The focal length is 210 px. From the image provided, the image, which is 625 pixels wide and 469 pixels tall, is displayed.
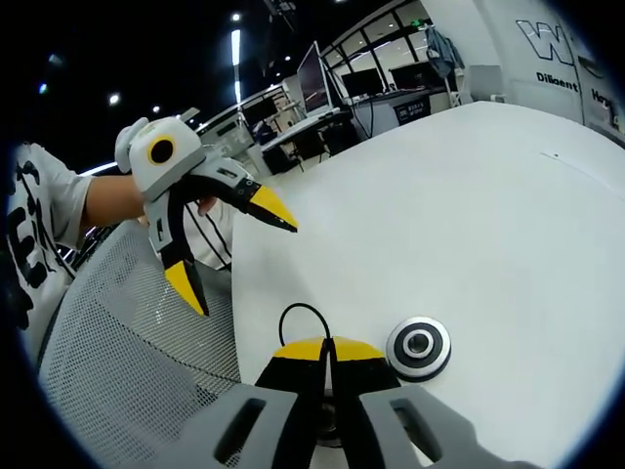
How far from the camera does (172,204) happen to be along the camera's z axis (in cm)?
16.4

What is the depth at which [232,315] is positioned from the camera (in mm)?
227

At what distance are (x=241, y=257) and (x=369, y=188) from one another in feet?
0.776

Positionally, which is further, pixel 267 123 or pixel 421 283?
pixel 267 123

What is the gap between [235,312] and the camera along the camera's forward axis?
226 mm

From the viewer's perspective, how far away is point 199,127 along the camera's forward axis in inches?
143.50

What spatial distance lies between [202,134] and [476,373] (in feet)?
17.346

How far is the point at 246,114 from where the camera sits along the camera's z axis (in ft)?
9.243

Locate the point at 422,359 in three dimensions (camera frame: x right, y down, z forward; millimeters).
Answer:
(60, 71, 98)

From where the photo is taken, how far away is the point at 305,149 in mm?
3120

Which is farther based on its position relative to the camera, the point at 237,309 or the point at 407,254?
the point at 237,309

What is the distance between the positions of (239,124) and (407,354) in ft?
16.182

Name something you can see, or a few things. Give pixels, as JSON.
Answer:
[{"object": "ring", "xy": [303, 316]}]

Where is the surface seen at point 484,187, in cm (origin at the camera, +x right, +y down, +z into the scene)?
(21.5, -7.0, 20.4)

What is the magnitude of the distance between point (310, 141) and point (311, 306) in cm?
324.6

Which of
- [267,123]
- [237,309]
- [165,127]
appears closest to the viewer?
[165,127]

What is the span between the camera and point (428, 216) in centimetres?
21.4

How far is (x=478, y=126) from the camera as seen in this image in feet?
1.203
